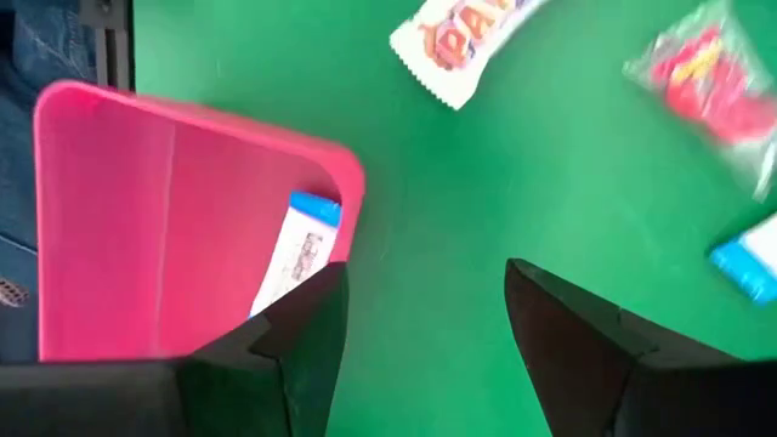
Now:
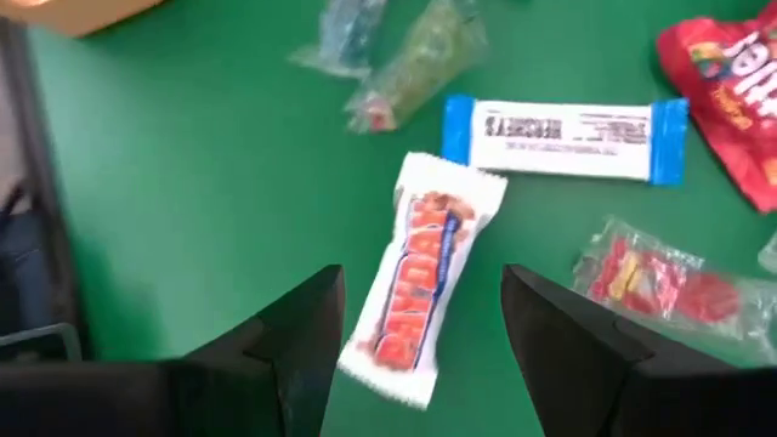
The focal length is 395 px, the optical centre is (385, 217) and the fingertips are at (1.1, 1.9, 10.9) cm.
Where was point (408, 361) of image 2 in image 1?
[460, 58]
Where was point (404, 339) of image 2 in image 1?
[466, 35]
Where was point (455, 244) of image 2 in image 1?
out of view
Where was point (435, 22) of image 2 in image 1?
out of view
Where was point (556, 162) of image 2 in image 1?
out of view
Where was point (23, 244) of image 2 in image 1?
out of view
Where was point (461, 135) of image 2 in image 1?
out of view
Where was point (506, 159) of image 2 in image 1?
out of view
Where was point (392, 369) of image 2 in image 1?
[440, 64]
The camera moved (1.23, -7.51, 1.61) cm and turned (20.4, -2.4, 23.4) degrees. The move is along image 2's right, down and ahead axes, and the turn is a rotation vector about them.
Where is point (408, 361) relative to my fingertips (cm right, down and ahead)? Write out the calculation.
Match in image 1: (460, 58)
Lens distortion: small
With the camera's turn undone = (460, 58) rotated by (-20.4, 2.4, -23.4) degrees = (433, 184)
Shift in y = 184 - 361 = -177 px
Pixels from centre = 184 - 217 = -33 px
Depth = (focal length × move down - pixels from centre × move ahead) / shift = (395 × (-7.51) - (-33) × 1.61) / (-177) = (-2966.45 - (-53.13)) / (-177) = -2913.32 / (-177) = 16.5 cm
Right of the camera = (x - centre x) × depth / focal length = (408 - 385) × 16.5 / 395 = 1.0 cm
Down from the camera = (y - centre y) × depth / focal length = (361 - 217) × 16.5 / 395 = 6.0 cm
From the fingertips = (right, down, depth) - fingertips = (1.0, 6.0, 16.5) - (1.1, 1.9, 10.9) = (-0.1, 4.1, 5.6) cm
Between the fingers? no
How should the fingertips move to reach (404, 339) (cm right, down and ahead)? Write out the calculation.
Match in image 1: (466, 35)
Lens distortion: small
With the camera's turn undone = (466, 35) rotated by (-20.4, 2.4, -23.4) degrees = (429, 165)
Shift in y = 165 - 339 = -174 px
Pixels from centre = 165 - 217 = -52 px
Depth = (focal length × move down - pixels from centre × move ahead) / shift = (395 × (-7.51) - (-52) × 1.61) / (-174) = (-2966.45 - (-83.72)) / (-174) = -2882.73 / (-174) = 16.6 cm
Right of the camera = (x - centre x) × depth / focal length = (404 - 385) × 16.6 / 395 = 0.8 cm
Down from the camera = (y - centre y) × depth / focal length = (339 - 217) × 16.6 / 395 = 5.1 cm
From the fingertips = (right, down, depth) - fingertips = (0.8, 5.1, 16.6) - (1.1, 1.9, 10.9) = (-0.3, 3.2, 5.7) cm
Between the fingers? no
